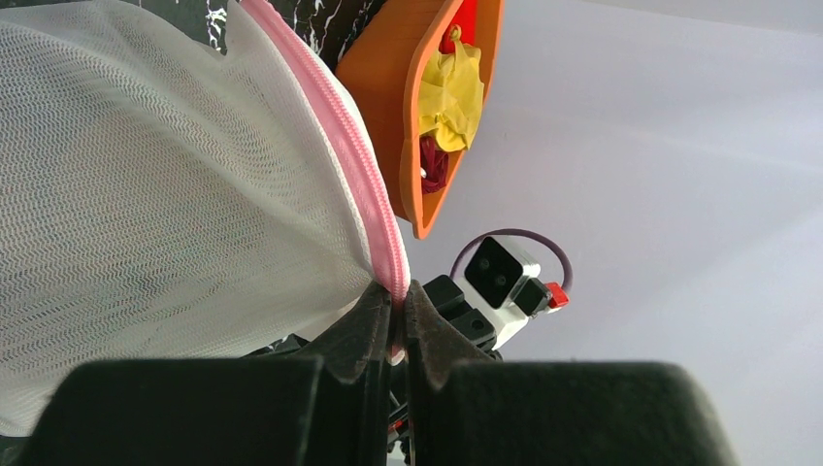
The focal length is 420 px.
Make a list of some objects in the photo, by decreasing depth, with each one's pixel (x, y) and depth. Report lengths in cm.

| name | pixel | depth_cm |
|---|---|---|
| red cloth | [434, 161] | 57.3 |
| yellow cloth | [450, 94] | 56.0 |
| orange plastic bin | [382, 70] | 40.8 |

